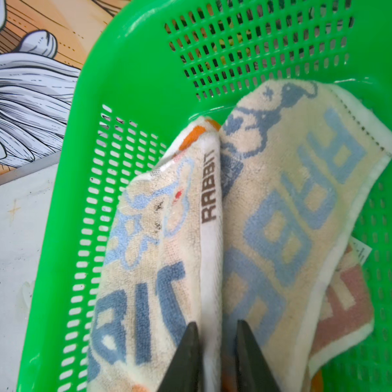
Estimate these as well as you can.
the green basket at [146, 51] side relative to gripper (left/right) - Left
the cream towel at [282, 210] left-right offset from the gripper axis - 3.6 centimeters right
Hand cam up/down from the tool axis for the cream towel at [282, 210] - Up
